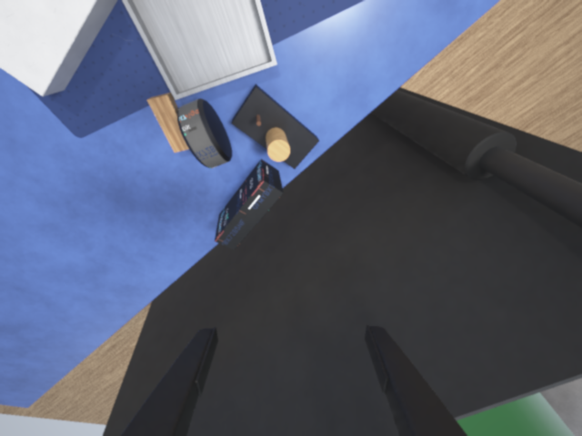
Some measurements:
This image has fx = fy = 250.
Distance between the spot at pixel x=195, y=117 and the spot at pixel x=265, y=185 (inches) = 4.8 inches
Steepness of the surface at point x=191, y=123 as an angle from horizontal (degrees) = 39°
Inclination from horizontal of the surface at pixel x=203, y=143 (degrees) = 3°
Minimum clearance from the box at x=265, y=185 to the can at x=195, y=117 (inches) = 1.8 inches
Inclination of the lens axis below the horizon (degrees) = 53°
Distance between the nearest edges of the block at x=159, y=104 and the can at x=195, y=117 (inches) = 0.5 inches
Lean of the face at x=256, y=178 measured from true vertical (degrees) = 0°
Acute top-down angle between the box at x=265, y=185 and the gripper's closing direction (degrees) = 50°
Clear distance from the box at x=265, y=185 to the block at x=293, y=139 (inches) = 0.9 inches
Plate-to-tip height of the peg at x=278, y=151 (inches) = 2.0 inches
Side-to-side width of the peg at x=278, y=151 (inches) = 1.2 inches
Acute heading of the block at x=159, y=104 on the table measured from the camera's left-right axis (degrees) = 79°
